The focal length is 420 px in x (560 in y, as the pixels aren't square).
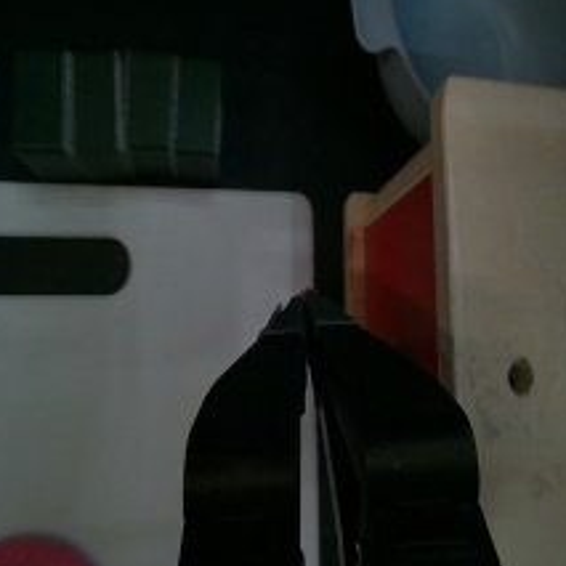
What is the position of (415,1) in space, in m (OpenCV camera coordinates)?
(0.077, -0.123, 0.237)

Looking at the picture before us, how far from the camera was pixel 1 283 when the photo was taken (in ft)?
0.64

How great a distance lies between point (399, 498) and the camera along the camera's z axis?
0.233 ft

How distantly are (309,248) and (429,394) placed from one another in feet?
0.47

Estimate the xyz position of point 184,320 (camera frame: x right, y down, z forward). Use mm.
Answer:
(-49, 14, 207)

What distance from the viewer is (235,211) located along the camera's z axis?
0.706ft

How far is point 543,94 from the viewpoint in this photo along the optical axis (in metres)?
0.14

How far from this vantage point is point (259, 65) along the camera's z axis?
22.6cm

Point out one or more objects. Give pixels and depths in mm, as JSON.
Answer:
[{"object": "blue-grey bowl", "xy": [490, 9], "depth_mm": 245}, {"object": "dark green sushi roll", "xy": [118, 110], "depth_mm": 180}]

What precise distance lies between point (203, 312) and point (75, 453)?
0.249 ft

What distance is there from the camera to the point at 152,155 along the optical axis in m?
0.18

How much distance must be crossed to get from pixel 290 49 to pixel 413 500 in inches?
7.99

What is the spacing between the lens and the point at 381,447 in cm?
7.2

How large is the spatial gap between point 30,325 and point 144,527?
89 mm

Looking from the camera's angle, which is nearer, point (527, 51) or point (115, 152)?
point (115, 152)

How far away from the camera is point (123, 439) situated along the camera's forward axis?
0.20 meters

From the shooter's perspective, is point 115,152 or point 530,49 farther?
point 530,49
